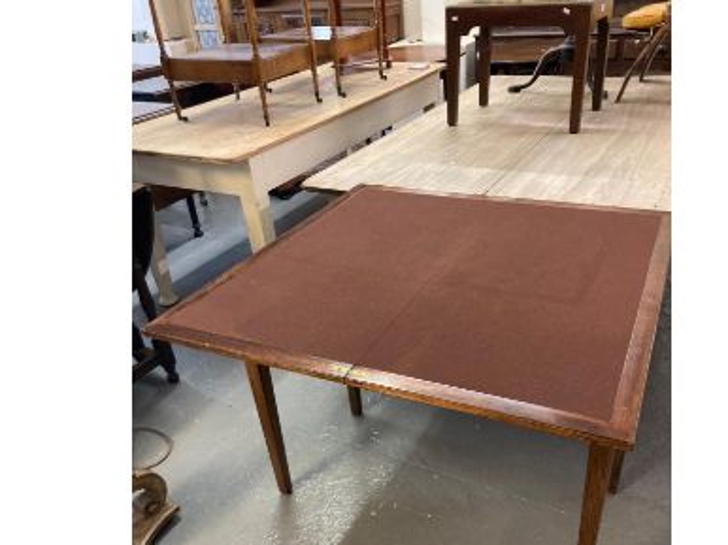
Query: Estimate the distance between the camera and the mahogany card table near [455, 319]. Use meters. Just the number.
Result: 1.4
Query: Camera-wise, the spot at [206, 336] or the spot at [191, 461], which is closer?
Result: spot at [206, 336]
Query: The spot at [378, 408] farther than the spot at [451, 357] by (meters)? Just the number.
Result: 0.7
